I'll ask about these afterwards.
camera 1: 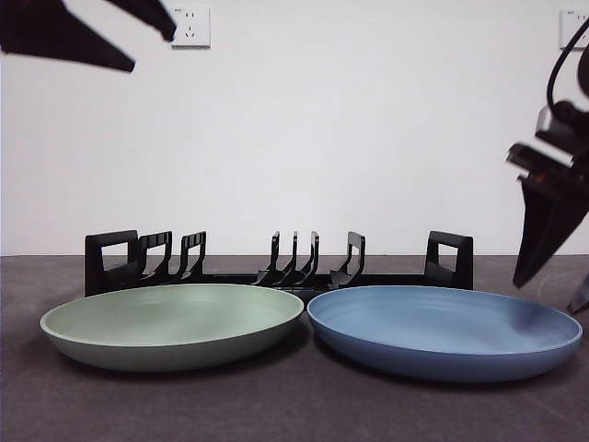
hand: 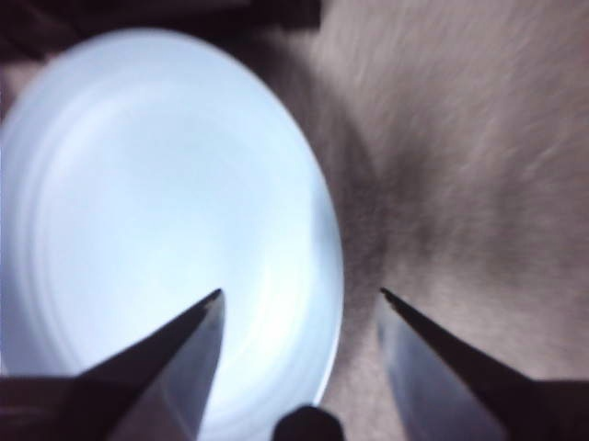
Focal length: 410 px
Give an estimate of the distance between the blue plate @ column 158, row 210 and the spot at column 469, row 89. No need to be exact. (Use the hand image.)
Approximately 156 mm
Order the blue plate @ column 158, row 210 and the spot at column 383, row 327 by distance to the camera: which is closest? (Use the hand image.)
The spot at column 383, row 327
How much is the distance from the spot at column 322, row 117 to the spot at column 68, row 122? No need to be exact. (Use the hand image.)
Approximately 148 mm
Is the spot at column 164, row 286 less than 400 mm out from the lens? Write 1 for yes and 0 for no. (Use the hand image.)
1
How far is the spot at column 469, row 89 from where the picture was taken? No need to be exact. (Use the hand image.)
Approximately 158 mm
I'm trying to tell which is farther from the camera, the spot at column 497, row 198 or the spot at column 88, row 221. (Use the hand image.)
The spot at column 88, row 221
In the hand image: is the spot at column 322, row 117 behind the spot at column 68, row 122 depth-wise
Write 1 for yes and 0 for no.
0
